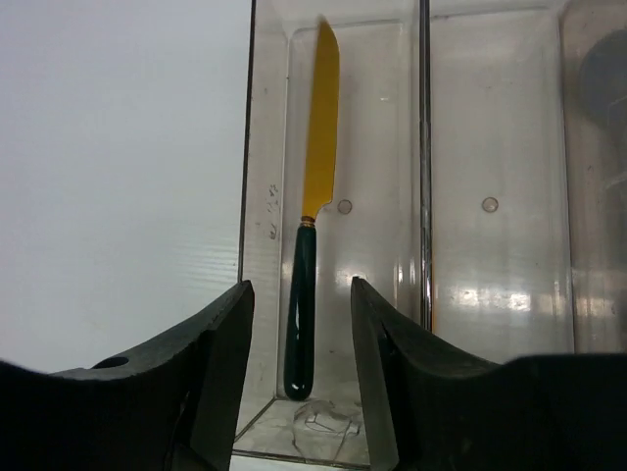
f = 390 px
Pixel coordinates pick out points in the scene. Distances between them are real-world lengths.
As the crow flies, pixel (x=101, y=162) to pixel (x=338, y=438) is 223 mm.
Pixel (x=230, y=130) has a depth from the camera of 241 mm.
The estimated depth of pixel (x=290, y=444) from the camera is 161 mm.
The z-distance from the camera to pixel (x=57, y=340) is 244 mm.
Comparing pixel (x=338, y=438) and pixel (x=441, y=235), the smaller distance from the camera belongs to pixel (x=338, y=438).
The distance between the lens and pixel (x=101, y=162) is 255 mm.
